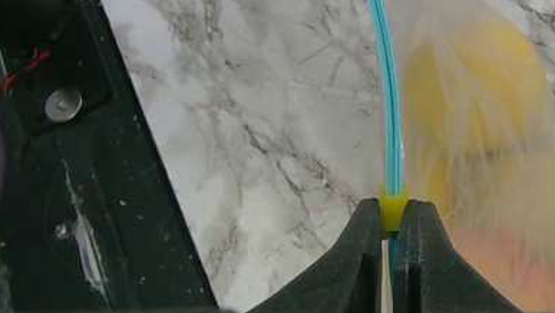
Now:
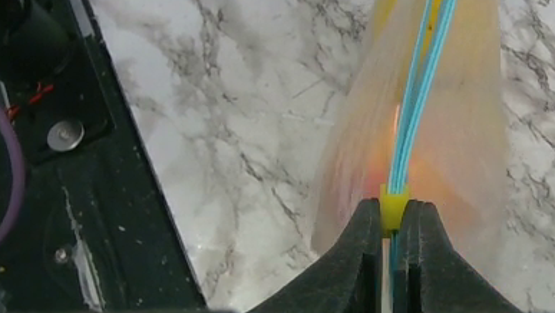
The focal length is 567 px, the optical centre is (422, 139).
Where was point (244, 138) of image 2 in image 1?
[247, 108]
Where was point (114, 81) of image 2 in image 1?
[112, 46]
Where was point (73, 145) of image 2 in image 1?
[72, 115]
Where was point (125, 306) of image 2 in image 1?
[127, 286]
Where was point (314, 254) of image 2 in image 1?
[321, 233]
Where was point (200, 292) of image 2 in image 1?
[203, 270]
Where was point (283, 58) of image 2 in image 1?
[288, 21]
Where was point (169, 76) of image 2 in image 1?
[170, 41]
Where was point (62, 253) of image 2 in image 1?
[62, 228]
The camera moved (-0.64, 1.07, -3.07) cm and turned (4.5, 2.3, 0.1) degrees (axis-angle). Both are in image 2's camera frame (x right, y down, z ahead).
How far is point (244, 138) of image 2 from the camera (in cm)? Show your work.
In image 1: (247, 108)
Lens distortion: small
Without the rotation = (247, 108) rotated by (-4.5, -2.3, -0.1) degrees = (222, 153)
Shift in x = 222 - 244 = -22 px
Pixels from centre = 222 - 422 = -200 px
Depth = (focal length * move right - pixels from centre * move ahead) / shift = (567 * (-0.64) - (-200) * (-3.07)) / (-22) = (-362.88 - 614) / (-22) = -976.88 / (-22) = 44.4 cm
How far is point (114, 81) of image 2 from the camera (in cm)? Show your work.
In image 1: (112, 46)
Lens distortion: small
Without the rotation = (112, 46) rotated by (-4.5, -2.3, -0.1) degrees = (85, 90)
Shift in x = 85 - 114 = -29 px
Pixels from centre = 85 - 422 = -337 px
Depth = (focal length * move right - pixels from centre * move ahead) / shift = (567 * (-0.64) - (-337) * (-3.07)) / (-29) = (-362.88 - 1034.59) / (-29) = -1397.47 / (-29) = 48.2 cm
